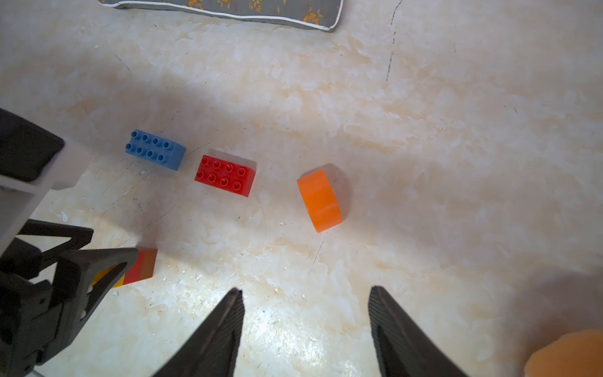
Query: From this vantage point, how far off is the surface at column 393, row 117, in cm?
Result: about 26.9cm
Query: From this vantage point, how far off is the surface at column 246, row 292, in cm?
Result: about 24.5cm
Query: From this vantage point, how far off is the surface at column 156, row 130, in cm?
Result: about 29.7cm
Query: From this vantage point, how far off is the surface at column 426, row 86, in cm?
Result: about 27.3cm
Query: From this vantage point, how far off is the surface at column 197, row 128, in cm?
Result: about 29.2cm
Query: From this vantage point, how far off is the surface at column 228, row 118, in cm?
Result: about 29.0cm
